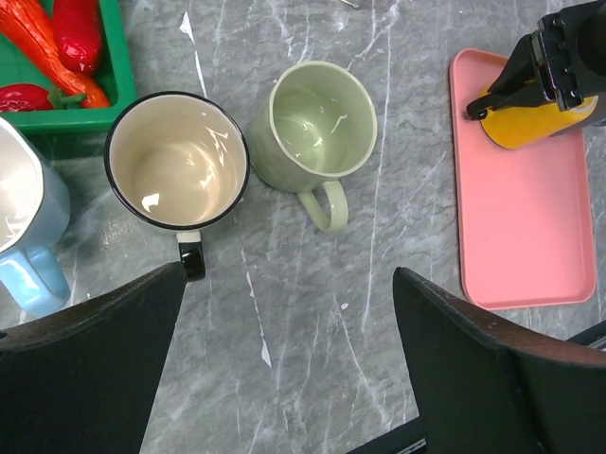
If the camera pans left, does the pink tray at [525, 205] leave the frame earlier or later than whatever is at the centre right now?
Answer: earlier
To centre the pink tray at [525, 205] in a zoomed-in view, which direction should the view window pan, left or right?
Answer: right
